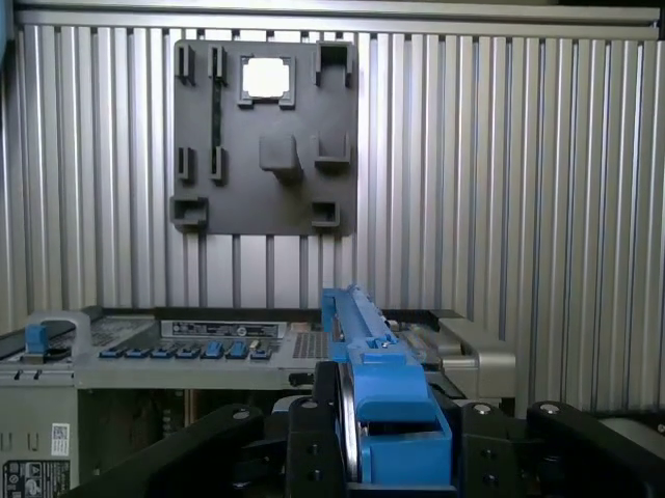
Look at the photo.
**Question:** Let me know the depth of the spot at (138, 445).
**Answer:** 40.7 cm

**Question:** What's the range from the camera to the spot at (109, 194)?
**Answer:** 47.3 cm

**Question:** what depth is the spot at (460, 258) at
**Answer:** 49.1 cm

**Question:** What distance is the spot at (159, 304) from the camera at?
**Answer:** 47.8 cm

